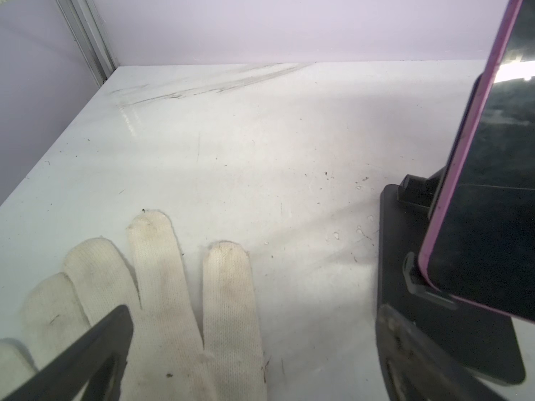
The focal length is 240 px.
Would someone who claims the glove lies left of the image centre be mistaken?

No

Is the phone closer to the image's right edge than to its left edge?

Yes

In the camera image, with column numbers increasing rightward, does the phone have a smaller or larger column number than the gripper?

Larger

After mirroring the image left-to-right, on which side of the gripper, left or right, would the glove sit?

Right

